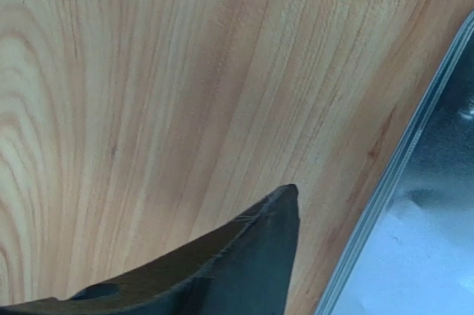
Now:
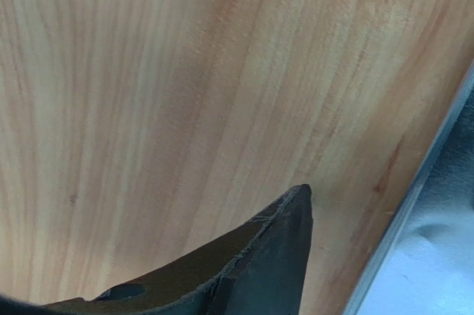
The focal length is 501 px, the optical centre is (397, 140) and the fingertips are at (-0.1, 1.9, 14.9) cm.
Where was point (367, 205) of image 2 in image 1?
[363, 168]
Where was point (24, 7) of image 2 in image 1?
out of view
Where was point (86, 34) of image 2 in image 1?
[130, 8]
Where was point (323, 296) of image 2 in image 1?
[322, 254]
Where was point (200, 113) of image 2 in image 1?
[221, 79]
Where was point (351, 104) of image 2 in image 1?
[349, 75]
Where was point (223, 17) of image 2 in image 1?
out of view
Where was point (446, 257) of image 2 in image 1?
[434, 222]
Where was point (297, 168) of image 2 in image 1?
[302, 132]
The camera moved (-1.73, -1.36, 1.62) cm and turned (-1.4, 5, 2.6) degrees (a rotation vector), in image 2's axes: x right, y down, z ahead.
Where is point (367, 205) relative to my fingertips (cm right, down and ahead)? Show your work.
Match in image 1: (363, 168)
Lens distortion: small
Corrected for the turn = (363, 168) rotated by (1.4, -5, -2.6) degrees = (320, 158)
Parallax in x = 320 - 367 = -47 px
Pixels from centre = 320 - 397 = -77 px
Depth = (focal length · move right - pixels from centre · move ahead) / parallax = (501 · (-1.73) - (-77) · 1.62) / (-47) = (-866.73 - (-124.74)) / (-47) = -741.99 / (-47) = 15.8 cm
Right of the camera = (x - centre x) · depth / focal length = (367 - 397) · 15.8 / 501 = -0.9 cm
Down from the camera = (y - centre y) · depth / focal length = (205 - 140) · 15.8 / 501 = 2.0 cm
Offset = (right, down, depth) - fingertips = (-0.9, 2.0, 15.8) - (-0.1, 1.9, 14.9) = (-0.8, 0.1, 0.9) cm
Between the fingers? yes
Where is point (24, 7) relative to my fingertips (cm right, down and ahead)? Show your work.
Match in image 1: out of view, so can't triangulate
Depth ≈ 13.2 cm
Right of the camera ≈ -10.0 cm
Down from the camera ≈ -3.6 cm
Offset = (right, down, depth) - fingertips = (-10.0, -3.6, 13.2) - (-0.1, 1.9, 14.9) = (-9.9, -5.5, -1.7) cm
Between the fingers? no
